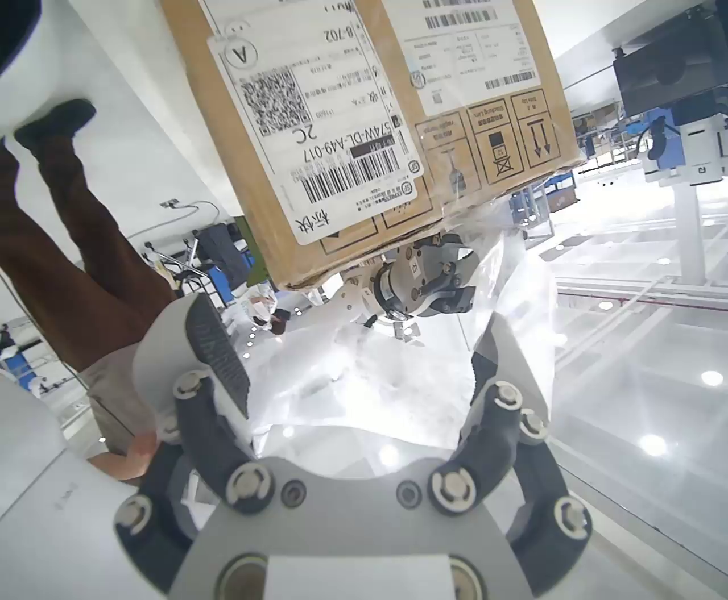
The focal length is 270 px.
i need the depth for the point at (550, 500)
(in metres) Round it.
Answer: 0.06
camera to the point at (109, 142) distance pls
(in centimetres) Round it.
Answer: 105
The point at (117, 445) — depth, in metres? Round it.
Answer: 0.80
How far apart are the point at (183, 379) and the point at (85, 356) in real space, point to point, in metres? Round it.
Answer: 0.99
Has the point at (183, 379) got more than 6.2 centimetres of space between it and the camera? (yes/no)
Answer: yes
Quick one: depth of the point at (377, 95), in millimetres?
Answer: 138
